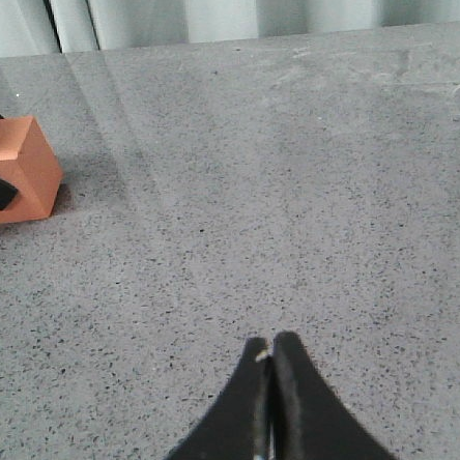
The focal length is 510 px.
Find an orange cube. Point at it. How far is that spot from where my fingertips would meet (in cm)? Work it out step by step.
Where the fingertips would meet: at (283, 374), depth: about 11.7 cm
Orange cube: at (11, 148), depth: about 38.5 cm
Forward = object depth - fingertip depth = 38.5 - 11.7 = 26.8 cm
Right of the fingertips: about -19.6 cm
Down from the fingertips: about -9.6 cm
Total distance = sqrt(forward^2 + right^2 + down^2) = sqrt(26.8^2 + (-19.6)^2 + (-9.6)^2) = 34.6 cm
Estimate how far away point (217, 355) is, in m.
0.30
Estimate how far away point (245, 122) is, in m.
0.52
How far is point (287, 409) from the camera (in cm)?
8.4
